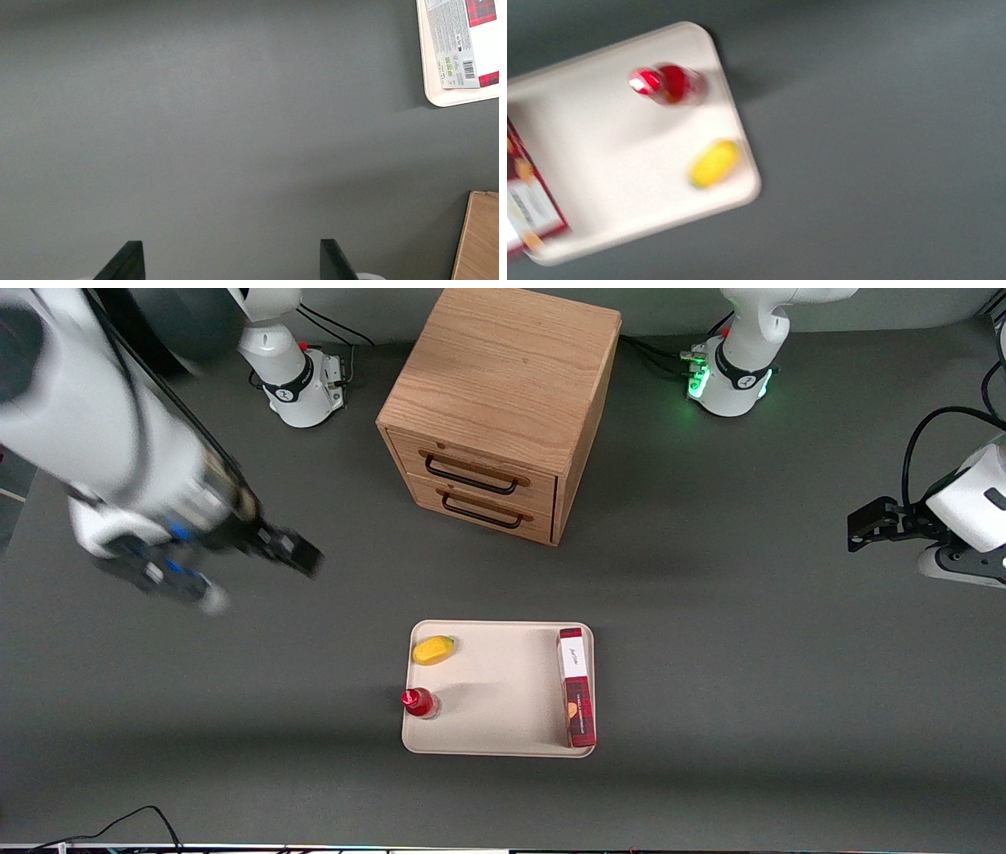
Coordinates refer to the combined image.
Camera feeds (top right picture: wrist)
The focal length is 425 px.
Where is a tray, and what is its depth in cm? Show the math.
Pixel: (610, 152)
Edge pixels: (540, 171), (735, 105)
Span in the image = √((735 - 540)² + (171 - 105)²) = 206 px
Real span ≈ 30.2 cm
Distance = focal length · real span / span in the image = 425 · 30.2 / 206 = 62.3 cm
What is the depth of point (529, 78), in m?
0.593
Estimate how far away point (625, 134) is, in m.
0.608
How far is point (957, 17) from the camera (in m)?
0.589
